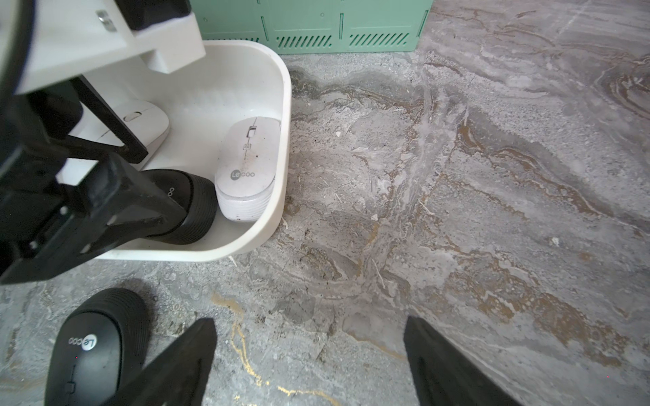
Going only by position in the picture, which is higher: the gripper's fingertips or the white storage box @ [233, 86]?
The white storage box @ [233, 86] is higher in the picture.

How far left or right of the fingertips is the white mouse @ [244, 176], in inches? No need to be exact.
Approximately 2 in to the left.

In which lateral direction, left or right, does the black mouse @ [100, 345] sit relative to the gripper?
Pretty sure it's left.

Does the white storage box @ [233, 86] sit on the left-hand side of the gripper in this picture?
yes

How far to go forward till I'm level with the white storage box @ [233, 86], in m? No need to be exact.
Estimated 0.18 m.

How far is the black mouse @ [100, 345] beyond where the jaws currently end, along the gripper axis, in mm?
Around 37 mm forward.

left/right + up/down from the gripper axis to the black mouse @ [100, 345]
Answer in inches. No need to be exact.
Shift 6 in to the left and 3 in down.

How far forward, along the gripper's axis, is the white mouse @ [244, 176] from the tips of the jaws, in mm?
Approximately 112 mm.

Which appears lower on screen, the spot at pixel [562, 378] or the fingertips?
The spot at pixel [562, 378] is lower in the photo.

